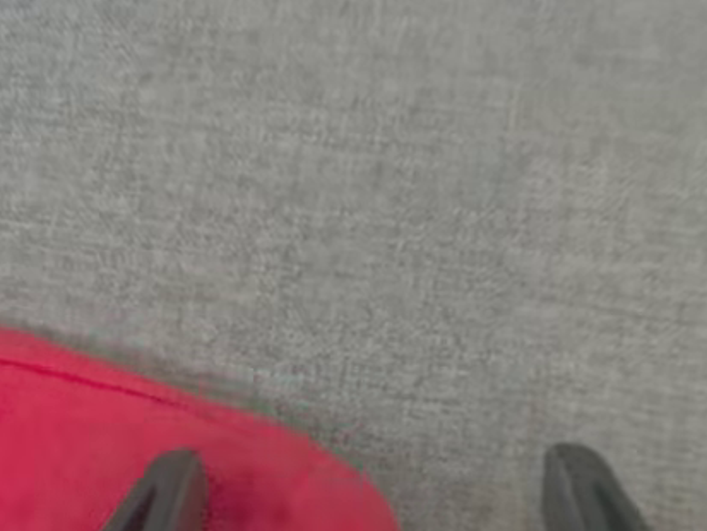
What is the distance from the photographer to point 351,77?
0.120 metres

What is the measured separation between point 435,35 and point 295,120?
0.022 metres

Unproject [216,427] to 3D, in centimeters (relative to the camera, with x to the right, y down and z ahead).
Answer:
(-1.9, 2.2, 11.3)

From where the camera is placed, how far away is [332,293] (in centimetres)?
11.5

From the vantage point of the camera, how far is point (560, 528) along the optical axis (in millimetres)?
90

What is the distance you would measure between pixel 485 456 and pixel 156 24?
0.076 meters

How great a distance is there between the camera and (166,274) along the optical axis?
119mm

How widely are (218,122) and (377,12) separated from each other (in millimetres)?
26

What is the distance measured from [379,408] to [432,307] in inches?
0.60

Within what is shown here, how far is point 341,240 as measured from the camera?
0.117 meters

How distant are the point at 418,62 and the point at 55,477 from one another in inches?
3.01

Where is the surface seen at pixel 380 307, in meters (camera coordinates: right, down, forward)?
(0.004, 0.006, 0.114)

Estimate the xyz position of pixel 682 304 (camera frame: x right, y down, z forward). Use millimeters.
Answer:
(43, 5, 109)

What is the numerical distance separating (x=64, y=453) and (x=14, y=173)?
0.134 feet

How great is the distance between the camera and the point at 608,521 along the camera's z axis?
0.284 ft

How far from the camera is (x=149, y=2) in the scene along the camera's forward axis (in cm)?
12.6

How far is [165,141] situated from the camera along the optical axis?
4.82 inches

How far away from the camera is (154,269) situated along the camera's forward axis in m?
0.119
